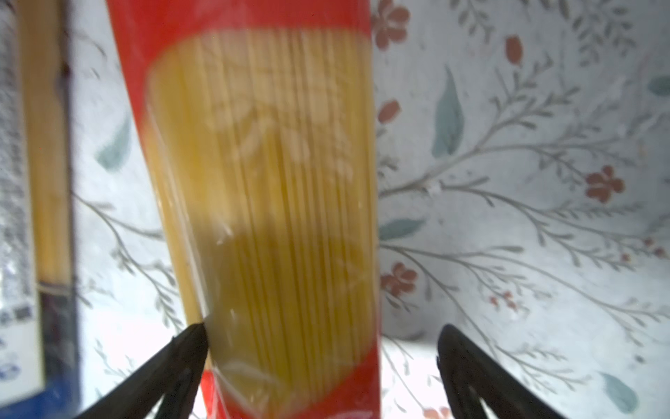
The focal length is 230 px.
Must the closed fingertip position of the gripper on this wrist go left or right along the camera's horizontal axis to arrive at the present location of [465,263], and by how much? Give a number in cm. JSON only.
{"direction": "right", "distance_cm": 6.3}

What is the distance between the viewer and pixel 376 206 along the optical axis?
0.10 meters

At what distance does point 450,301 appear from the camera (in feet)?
0.34

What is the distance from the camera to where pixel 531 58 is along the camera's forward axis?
87 mm

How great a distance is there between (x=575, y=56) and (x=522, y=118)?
0.03 meters

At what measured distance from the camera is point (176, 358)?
7.5 cm

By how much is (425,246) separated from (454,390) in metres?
0.05

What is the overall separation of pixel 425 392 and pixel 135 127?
0.17m

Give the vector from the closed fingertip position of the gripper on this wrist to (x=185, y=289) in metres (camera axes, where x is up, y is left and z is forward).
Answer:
(0.015, 0.060, 0.010)

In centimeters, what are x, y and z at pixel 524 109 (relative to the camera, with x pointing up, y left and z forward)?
(3.4, -7.7, 9.0)

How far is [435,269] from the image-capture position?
0.10 metres

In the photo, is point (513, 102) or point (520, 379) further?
point (520, 379)

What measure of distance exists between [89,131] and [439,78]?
14.4 cm

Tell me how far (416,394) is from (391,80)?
5.31 inches

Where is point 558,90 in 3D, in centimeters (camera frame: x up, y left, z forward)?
(4.0, -8.9, 8.8)

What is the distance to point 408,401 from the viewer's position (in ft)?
0.38

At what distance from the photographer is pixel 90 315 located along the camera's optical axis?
0.12 meters

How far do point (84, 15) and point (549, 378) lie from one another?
0.25m

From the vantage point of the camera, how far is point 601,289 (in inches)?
3.97

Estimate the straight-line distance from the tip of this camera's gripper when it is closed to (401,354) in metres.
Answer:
0.04

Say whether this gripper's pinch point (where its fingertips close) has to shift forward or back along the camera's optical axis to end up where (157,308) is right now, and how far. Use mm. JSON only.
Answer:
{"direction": "forward", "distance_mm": 18}

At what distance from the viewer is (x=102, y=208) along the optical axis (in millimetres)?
105

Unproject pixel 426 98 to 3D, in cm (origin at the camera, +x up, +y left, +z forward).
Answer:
(3.8, -4.0, 9.1)
